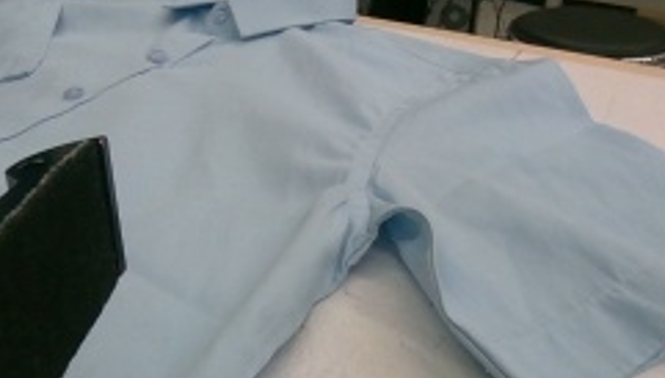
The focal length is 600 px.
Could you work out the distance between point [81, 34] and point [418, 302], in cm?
I'd say 35.7 cm.
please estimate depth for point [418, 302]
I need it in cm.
21.1 cm from the camera.
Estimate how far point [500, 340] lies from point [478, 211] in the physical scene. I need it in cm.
About 6.7 cm, straight-line.
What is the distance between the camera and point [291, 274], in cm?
About 19.9 cm from the camera.
